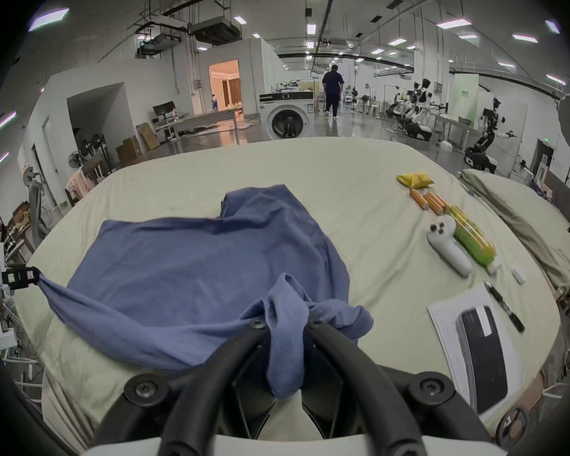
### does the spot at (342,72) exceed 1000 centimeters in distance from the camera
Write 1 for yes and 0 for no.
0

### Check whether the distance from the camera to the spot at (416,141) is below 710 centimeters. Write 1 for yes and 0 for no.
1

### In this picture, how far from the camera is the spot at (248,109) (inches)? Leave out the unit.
231.5

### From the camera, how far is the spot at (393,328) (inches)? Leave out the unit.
8.1

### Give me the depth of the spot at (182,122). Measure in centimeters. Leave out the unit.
169.6

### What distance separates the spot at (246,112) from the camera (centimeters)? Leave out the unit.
594.9

